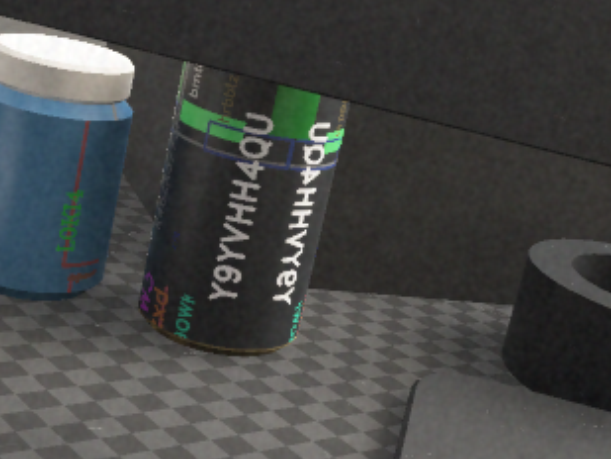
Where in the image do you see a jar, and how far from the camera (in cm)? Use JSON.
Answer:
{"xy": [44, 167], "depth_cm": 47.4}

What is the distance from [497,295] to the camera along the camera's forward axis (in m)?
0.617

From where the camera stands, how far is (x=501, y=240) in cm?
60.7

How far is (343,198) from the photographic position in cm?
57.1

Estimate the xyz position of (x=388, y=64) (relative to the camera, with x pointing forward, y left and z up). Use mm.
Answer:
(379, -26, 51)

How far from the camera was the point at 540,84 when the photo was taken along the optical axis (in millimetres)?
373

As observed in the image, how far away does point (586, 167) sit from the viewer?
23.95 inches

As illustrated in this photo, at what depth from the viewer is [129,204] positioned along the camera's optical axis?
0.647 meters

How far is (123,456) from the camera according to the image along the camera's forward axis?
39.2 cm

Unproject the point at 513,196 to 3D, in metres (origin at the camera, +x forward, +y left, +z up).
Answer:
(0.600, -0.101, 0.016)

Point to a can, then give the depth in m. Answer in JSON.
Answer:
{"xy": [240, 212], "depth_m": 0.463}

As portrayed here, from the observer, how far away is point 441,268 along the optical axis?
1.971 feet
